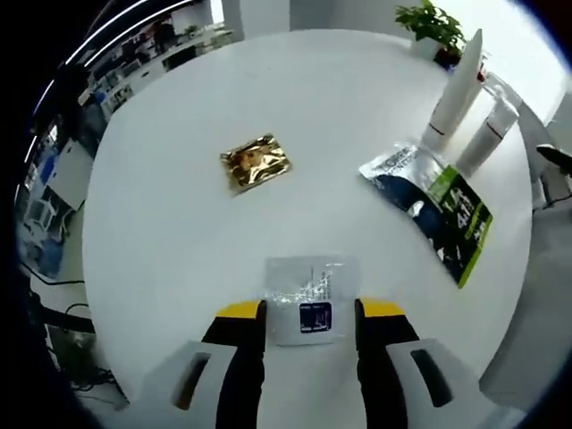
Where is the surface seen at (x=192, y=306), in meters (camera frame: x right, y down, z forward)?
(-0.092, 0.071, 0.125)

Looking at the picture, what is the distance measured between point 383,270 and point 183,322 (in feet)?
0.565

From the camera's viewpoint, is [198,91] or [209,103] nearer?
[209,103]

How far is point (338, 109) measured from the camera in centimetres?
22.3

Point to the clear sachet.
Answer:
(308,299)

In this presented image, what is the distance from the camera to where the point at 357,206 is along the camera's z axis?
161 millimetres

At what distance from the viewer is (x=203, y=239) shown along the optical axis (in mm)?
149

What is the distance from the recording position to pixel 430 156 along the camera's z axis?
0.186 m

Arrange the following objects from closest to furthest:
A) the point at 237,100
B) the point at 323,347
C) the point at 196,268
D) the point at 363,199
the point at 323,347
the point at 196,268
the point at 363,199
the point at 237,100

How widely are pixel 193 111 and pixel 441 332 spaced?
439 mm

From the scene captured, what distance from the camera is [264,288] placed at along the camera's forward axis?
0.133m

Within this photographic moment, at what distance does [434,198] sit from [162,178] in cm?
31.1

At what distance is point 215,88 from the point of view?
0.903ft

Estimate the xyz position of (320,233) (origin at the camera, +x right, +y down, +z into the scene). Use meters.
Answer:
(0.013, 0.011, 0.151)

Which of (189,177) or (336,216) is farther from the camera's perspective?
(189,177)

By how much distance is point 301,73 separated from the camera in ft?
0.929

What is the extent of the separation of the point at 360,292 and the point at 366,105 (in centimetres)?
25.3

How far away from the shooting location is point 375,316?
0.079 m

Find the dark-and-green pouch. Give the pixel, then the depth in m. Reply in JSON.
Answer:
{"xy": [436, 213], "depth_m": 0.153}
